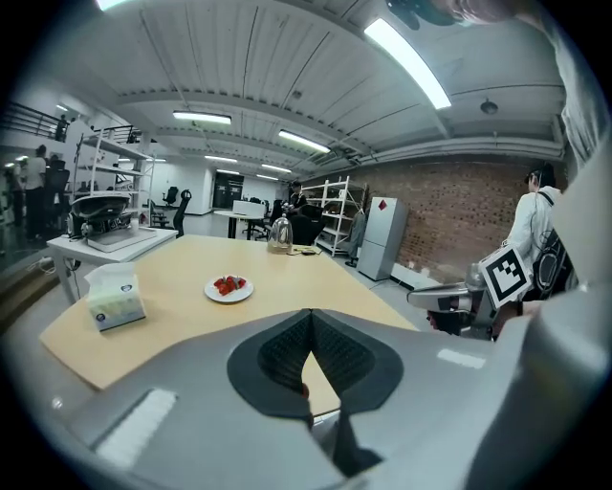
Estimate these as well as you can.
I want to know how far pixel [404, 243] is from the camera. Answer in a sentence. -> The image puts pixel [404, 243] at a depth of 2.49 m.
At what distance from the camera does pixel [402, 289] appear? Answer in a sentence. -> The distance from the camera to pixel [402, 289] is 2.29 m.
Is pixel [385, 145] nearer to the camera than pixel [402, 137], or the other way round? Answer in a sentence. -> Weighing pixel [402, 137] against pixel [385, 145] for camera distance, the nearer is pixel [402, 137].
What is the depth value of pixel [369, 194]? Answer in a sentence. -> The depth at pixel [369, 194] is 3.30 m.
